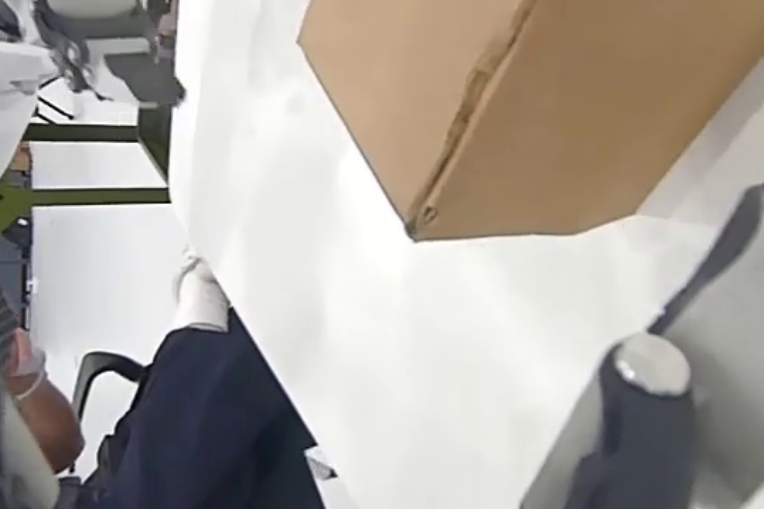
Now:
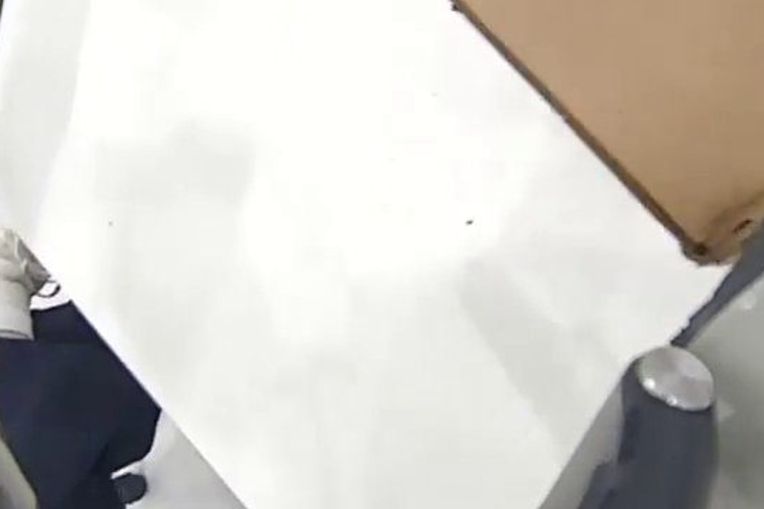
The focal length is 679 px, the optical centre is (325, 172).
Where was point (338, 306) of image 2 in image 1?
[375, 299]
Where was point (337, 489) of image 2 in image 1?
[381, 455]
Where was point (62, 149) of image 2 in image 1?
[215, 176]
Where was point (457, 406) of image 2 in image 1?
[449, 385]
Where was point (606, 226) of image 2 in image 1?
hidden
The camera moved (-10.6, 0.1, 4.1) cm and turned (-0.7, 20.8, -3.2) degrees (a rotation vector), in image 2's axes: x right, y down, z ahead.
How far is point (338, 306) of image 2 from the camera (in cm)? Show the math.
Same point in image 1: (375, 299)
Lens distortion: small
With the camera's turn undone = (375, 299) rotated by (0.7, -20.8, 3.2) degrees = (116, 291)
Disparity in x = 116 - 338 = -222 px
Pixels from centre = 116 - 325 = -209 px
Depth = (focal length × move right - pixels from centre × move ahead) / disparity = (679 × (-10.6) - (-209) × 4.1) / (-222) = (-7197.4 - (-856.9)) / (-222) = -6340.5 / (-222) = 28.6 cm
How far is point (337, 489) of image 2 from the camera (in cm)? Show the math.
Same point in image 1: (381, 455)
Lens distortion: small
With the camera's turn undone = (381, 455) rotated by (0.7, -20.8, 3.2) degrees = (113, 452)
Disparity in x = 113 - 337 = -224 px
Pixels from centre = 113 - 325 = -212 px
Depth = (focal length × move right - pixels from centre × move ahead) / disparity = (679 × (-10.6) - (-212) × 4.1) / (-224) = (-7197.4 - (-869.2)) / (-224) = -6328.2 / (-224) = 28.3 cm
